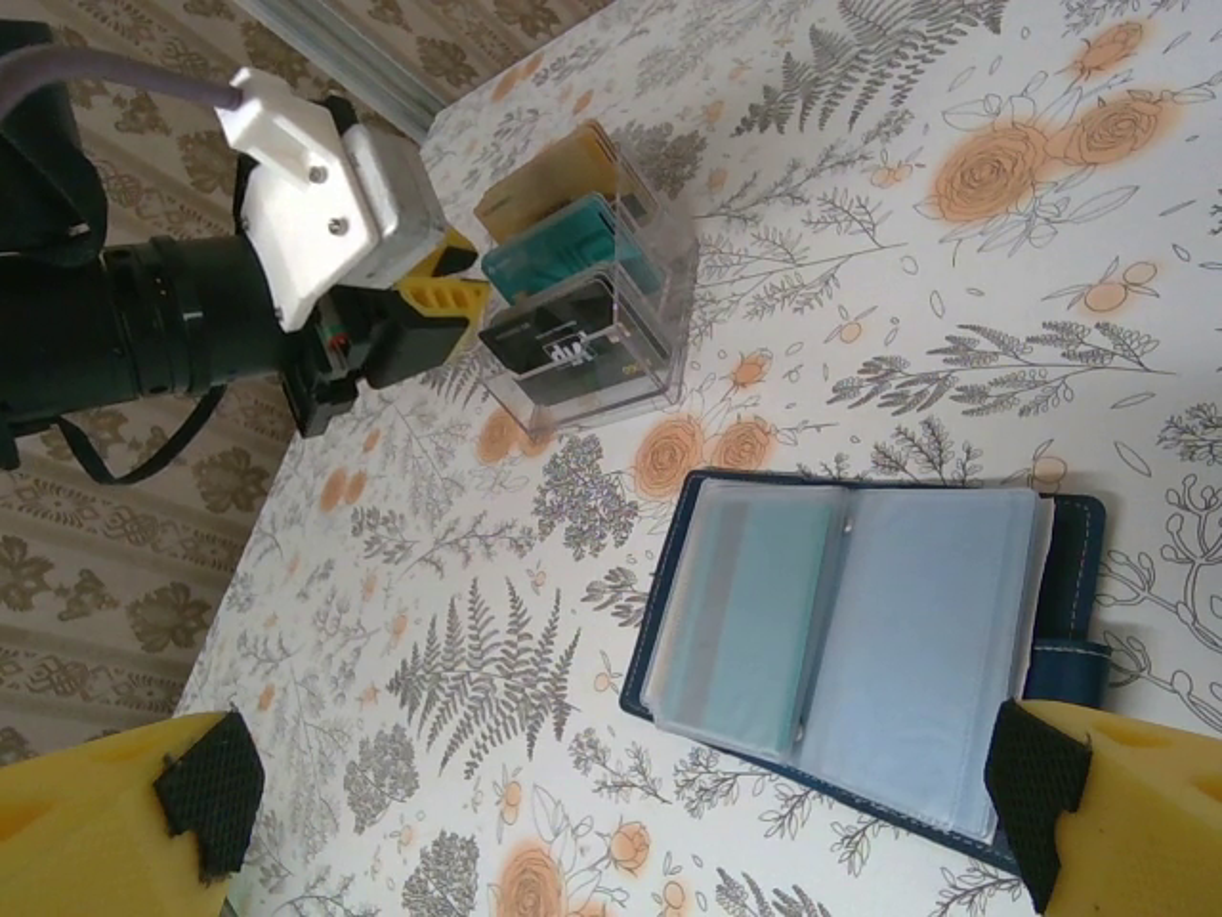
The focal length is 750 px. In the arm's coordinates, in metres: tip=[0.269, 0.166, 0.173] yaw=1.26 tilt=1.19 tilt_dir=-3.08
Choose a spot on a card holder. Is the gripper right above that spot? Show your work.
Card holder: pixel (1066, 663)
Going straight down, the gripper lands at: (1042, 851)
Error right in the image: about 0.024 m
Error up in the image: about 0.039 m
Image right, in the arm's axes = (cos(yaw), sin(yaw)) = (cos(1.26), sin(1.26)) = (0.306, 0.952)
Image up, in the arm's axes = (-sin(yaw), cos(yaw)) = (-0.952, 0.306)
Move = error right * image right + error up * image up = 0.024 * (0.306, 0.952) + 0.039 * (-0.952, 0.306) = (-0.030, 0.035) m
New position = tip + move = (0.269, 0.166) + (-0.030, 0.035) = (0.239, 0.201) m
Length of the move = sqrt((-0.030)^2 + 0.035^2) = 0.046 m
Lined up (within 0.02 m)? 0.046 >= 0.02, so no
